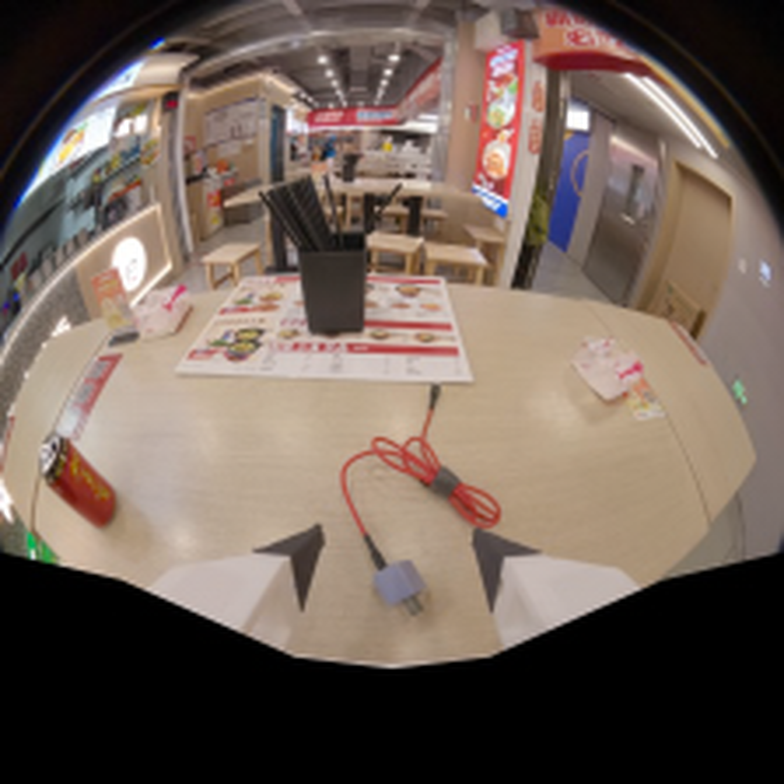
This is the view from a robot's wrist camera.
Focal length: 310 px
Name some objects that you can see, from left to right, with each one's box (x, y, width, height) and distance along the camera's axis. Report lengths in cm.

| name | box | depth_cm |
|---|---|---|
| wooden stool | [200, 245, 66, 45] | 152.6 |
| red charging cable | [340, 385, 160, 151] | 28.5 |
| wooden stool | [368, 231, 56, 42] | 159.6 |
| wooden stool | [420, 210, 28, 28] | 235.6 |
| wooden stool | [424, 242, 66, 42] | 152.1 |
| wooden stool | [466, 224, 42, 60] | 180.1 |
| blue door | [550, 133, 42, 119] | 304.8 |

